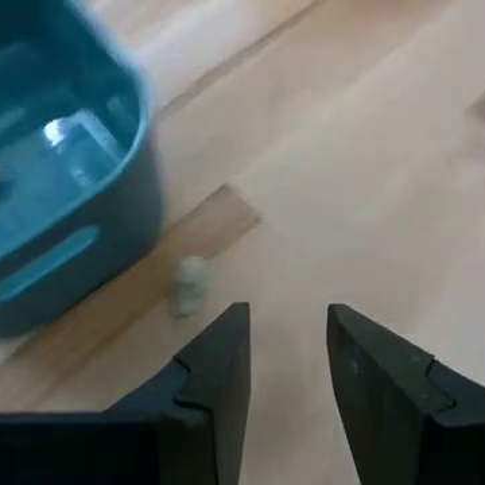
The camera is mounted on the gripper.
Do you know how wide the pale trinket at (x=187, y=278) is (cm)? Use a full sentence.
To fit around the pale trinket at (x=187, y=278), the fingers should spread 1.2 centimetres.
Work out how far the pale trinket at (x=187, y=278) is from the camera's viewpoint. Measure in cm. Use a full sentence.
From where the picture was taken, the pale trinket at (x=187, y=278) is about 15.8 centimetres away.
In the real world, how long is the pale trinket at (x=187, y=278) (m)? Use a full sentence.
The physical length of the pale trinket at (x=187, y=278) comes to roughly 0.022 metres.
